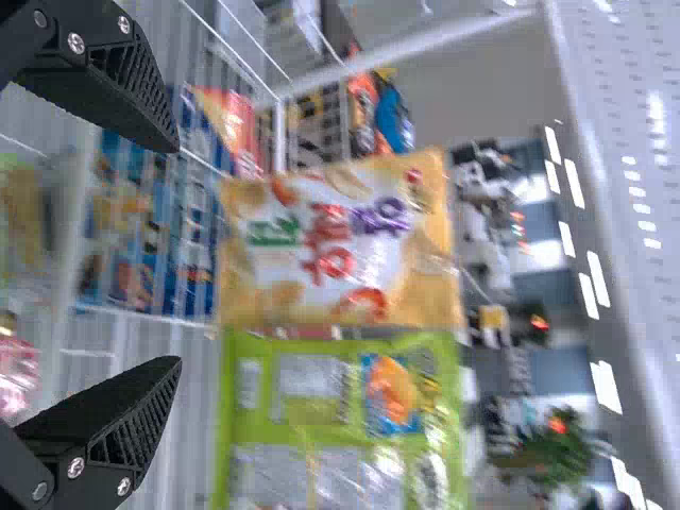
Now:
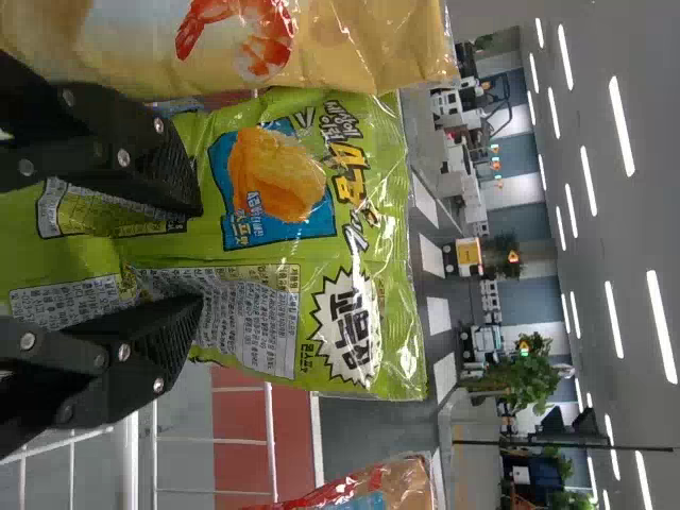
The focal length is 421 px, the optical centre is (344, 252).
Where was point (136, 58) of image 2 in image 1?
[313, 319]
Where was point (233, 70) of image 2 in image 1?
[358, 323]
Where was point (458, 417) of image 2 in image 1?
[488, 496]
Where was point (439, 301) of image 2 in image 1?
[464, 369]
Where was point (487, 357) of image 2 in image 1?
[515, 430]
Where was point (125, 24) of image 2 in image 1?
[312, 307]
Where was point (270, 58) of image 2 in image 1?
[377, 319]
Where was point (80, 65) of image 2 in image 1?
[287, 321]
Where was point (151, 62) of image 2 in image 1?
[320, 320]
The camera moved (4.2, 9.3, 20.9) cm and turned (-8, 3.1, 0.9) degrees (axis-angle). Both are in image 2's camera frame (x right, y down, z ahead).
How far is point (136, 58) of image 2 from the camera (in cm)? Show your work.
Match in image 1: (313, 319)
Lens distortion: small
Corrected for the turn = (313, 319) rotated by (8, -3.1, -0.9) degrees = (291, 260)
Parallax in y = 260 - 58 = 202 px
Pixels from centre = 260 - 252 = 8 px
Depth = (focal length * move down - pixels from centre * move ahead) / parallax = (421 * 9.3 - 8 * 20.9) / 202 = (3915.3 - 167.2) / 202 = 3748.1 / 202 = 18.6 cm
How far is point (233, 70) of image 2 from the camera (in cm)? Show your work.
Match in image 1: (358, 323)
Lens distortion: small
Corrected for the turn = (358, 323) rotated by (8, -3.1, -0.9) degrees = (336, 263)
Parallax in y = 263 - 70 = 193 px
Pixels from centre = 263 - 252 = 11 px
Depth = (focal length * move down - pixels from centre * move ahead) / parallax = (421 * 9.3 - 11 * 20.9) / 193 = (3915.3 - 229.9) / 193 = 3685.4 / 193 = 19.1 cm
